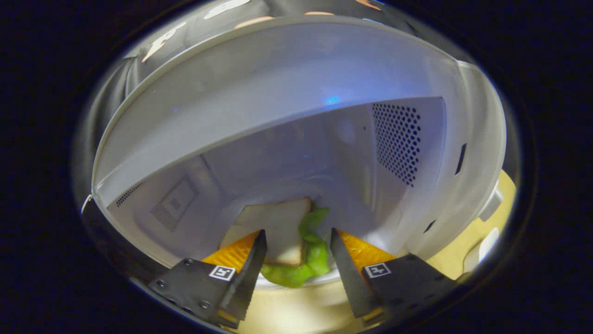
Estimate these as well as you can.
Q1. Based on this photo, what's the distance between point (315, 252) and point (207, 266)? I need it in centimetres.
A1. 10.8cm.

Q2. Can you tell how far the food near (289, 234) is from the camera? I need it in centimetres.
A2. 15.0cm.

Q3. farther from camera: point (278, 259) than point (274, 216)? True or false?
A3. False.

Q4. Point (197, 224) — depth? I need it in centimetres.
A4. 21.6cm.

